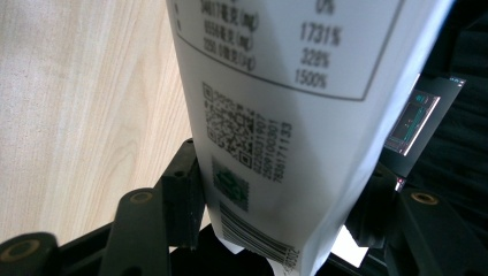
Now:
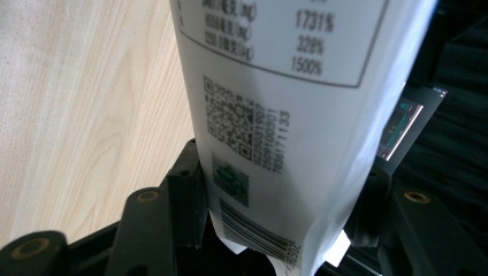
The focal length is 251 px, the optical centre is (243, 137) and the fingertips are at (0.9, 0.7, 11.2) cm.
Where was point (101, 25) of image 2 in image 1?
[113, 34]
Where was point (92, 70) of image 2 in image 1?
[106, 79]
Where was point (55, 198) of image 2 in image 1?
[76, 208]
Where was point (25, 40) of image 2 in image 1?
[42, 53]
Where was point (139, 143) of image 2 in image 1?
[155, 149]
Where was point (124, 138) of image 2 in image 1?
[140, 145]
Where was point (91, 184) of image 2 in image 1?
[110, 193]
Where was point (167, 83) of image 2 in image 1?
[179, 88]
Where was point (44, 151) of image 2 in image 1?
[64, 162]
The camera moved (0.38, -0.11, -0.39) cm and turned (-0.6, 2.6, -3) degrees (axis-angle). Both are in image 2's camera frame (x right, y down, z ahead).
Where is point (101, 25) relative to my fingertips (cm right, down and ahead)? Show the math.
In image 1: (113, 34)
Lens distortion: small
Without the rotation = (113, 34) rotated by (0.6, -2.6, 3) degrees = (103, 21)
Parallax in y = 21 - 25 = -4 px, too small to triangulate
Depth ≈ 17.0 cm
Right of the camera = (x - centre x) × depth / focal length = (101 - 243) × 17.0 / 251 = -9.6 cm
Down from the camera = (y - centre y) × depth / focal length = (25 - 137) × 17.0 / 251 = -7.6 cm
From the fingertips = (right, down, depth) - fingertips = (-9.6, -7.6, 17.0) - (0.9, 0.7, 11.2) = (-10.5, -8.3, 5.8) cm
If I closed now, would that point be between the fingertips? no
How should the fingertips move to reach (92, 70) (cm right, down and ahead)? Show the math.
In image 1: (106, 79)
Lens distortion: small
Without the rotation = (106, 79) rotated by (0.6, -2.6, 3) degrees = (94, 67)
Parallax in y = 67 - 70 = -3 px, too small to triangulate
Depth ≈ 17.9 cm
Right of the camera = (x - centre x) × depth / focal length = (92 - 243) × 17.9 / 251 = -10.8 cm
Down from the camera = (y - centre y) × depth / focal length = (70 - 137) × 17.9 / 251 = -4.8 cm
From the fingertips = (right, down, depth) - fingertips = (-10.8, -4.8, 17.9) - (0.9, 0.7, 11.2) = (-11.7, -5.5, 6.7) cm
If I closed now, would that point be between the fingertips? no
